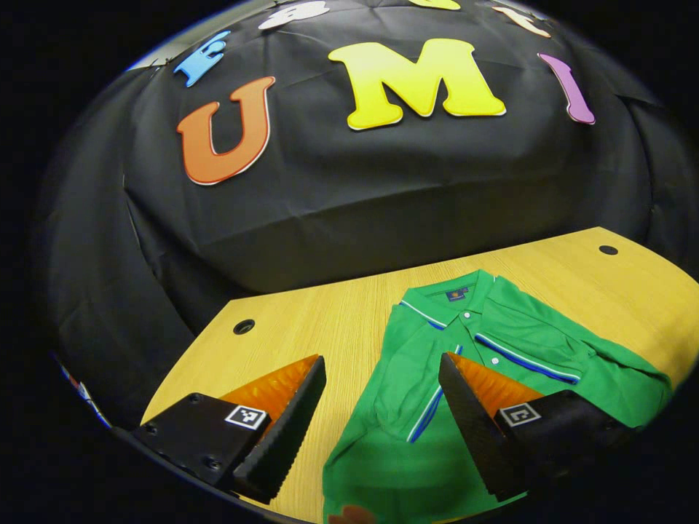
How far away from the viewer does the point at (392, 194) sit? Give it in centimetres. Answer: Its depth is about 41 centimetres.
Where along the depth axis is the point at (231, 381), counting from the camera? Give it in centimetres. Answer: About 27 centimetres.
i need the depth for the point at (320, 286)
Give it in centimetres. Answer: Roughly 50 centimetres from the viewpoint.
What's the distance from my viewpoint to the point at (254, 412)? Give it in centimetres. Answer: Roughly 7 centimetres.
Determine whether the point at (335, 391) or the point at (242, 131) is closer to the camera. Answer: That would be the point at (335, 391).
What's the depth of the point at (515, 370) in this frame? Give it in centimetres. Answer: It's 17 centimetres away.
